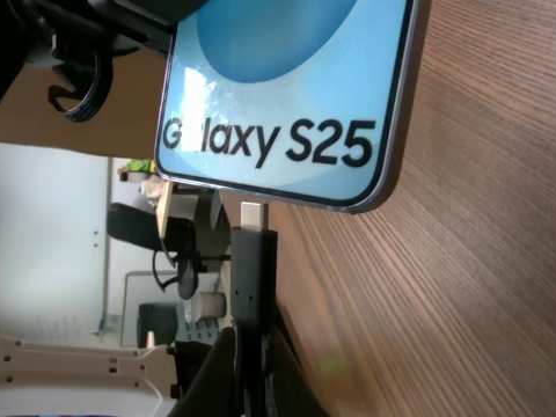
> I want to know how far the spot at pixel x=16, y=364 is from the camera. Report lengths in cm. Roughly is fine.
31 cm
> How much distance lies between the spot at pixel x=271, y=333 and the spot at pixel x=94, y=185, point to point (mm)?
2850 mm
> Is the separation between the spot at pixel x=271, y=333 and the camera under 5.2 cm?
no
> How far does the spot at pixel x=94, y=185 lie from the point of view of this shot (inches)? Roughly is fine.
103 in
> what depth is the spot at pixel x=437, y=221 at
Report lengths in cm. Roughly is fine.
29 cm
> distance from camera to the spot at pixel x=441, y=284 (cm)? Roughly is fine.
28 cm
